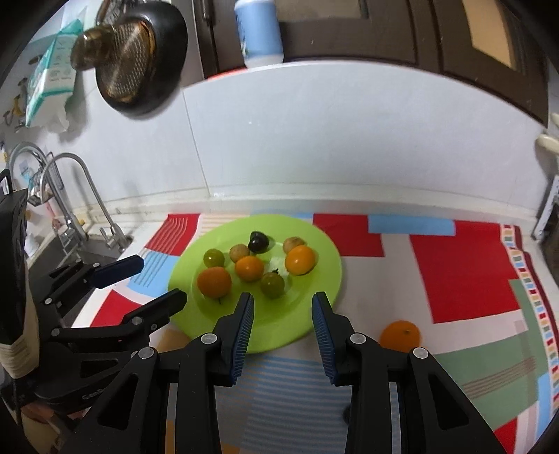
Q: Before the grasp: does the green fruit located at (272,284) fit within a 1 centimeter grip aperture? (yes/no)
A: no
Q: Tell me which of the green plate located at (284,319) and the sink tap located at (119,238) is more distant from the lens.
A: sink tap
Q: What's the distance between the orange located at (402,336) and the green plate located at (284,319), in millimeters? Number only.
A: 116
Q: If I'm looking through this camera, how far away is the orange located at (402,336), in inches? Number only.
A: 6.0
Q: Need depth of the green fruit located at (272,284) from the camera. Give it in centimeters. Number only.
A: 22.6
